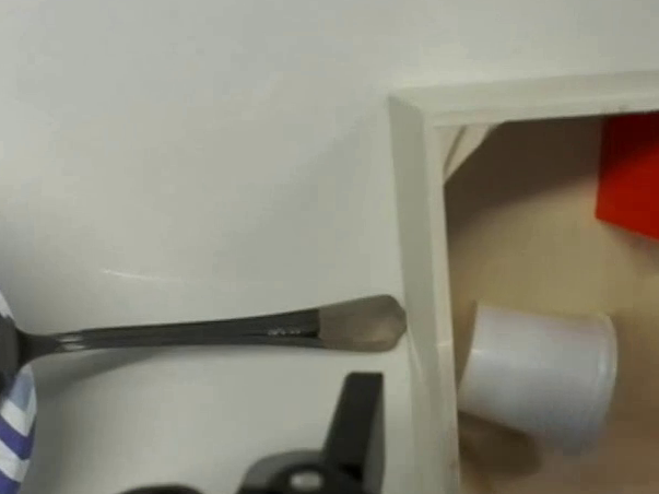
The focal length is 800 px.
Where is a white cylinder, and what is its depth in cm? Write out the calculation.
Location: (540, 368)
Edge pixels: (468, 357), (613, 389)
Size in the image = √((613 - 468)² + (389 - 357)²) = 148 px
Real size ≈ 4.4 cm
Depth = focal length · real size / size in the image = 800 · 4.4 / 148 = 23.8 cm
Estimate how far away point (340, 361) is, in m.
0.281
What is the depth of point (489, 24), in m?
0.255
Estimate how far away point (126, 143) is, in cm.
24.6
